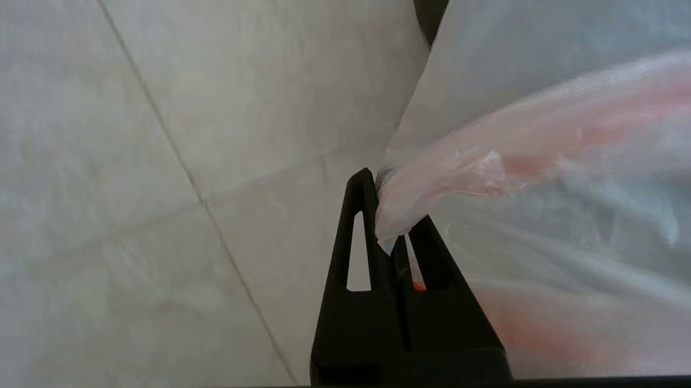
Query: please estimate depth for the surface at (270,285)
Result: About 0.360 metres from the camera.
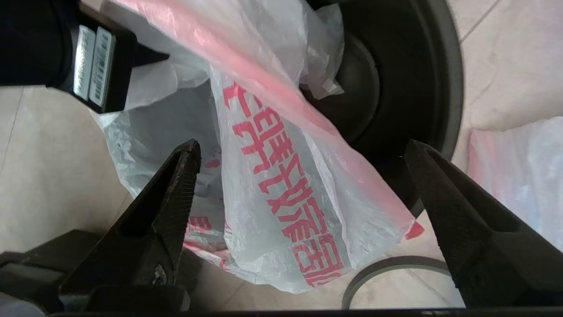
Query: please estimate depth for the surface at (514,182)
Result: About 0.329 metres from the camera.
